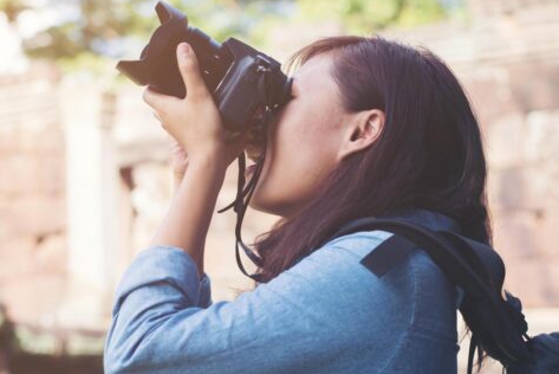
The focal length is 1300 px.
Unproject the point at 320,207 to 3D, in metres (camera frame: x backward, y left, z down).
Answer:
(-1.70, -0.05, 0.03)

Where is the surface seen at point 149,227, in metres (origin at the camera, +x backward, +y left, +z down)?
(-12.50, 1.25, 0.39)

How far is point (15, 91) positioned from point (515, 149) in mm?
5506

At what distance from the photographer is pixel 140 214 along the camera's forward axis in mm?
12847

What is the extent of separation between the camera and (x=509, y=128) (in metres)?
11.0

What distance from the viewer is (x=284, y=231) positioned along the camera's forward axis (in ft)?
5.69

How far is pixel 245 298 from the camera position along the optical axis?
158 cm

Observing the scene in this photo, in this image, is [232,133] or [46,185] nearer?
[232,133]

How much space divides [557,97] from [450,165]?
926 cm

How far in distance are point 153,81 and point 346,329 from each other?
0.45 meters

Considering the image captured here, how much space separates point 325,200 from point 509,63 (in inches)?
376

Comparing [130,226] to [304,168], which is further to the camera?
[130,226]

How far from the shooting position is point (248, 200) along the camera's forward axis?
180 centimetres

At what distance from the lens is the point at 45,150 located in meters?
13.5

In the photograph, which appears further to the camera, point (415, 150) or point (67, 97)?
point (67, 97)

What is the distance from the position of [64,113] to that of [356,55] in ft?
38.2

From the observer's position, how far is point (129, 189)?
1298 cm

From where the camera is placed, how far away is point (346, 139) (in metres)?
1.73

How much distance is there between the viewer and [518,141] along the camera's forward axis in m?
10.9

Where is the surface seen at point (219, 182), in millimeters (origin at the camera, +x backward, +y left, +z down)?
(-1721, 80, -5)

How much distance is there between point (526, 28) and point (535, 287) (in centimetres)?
213
